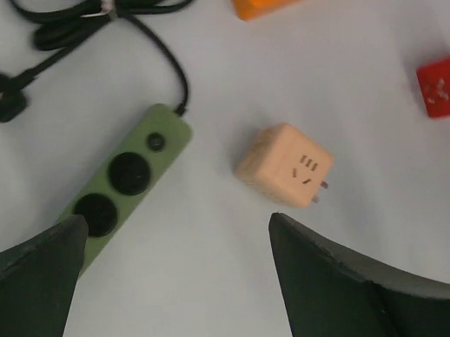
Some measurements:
If the camera were level and pointing due south, would the green power strip be toward the east or west?
East.

To widen the gap between the green power strip and the beige cube plug adapter, which way in the picture should the green power strip be slid, left or right?
Left.

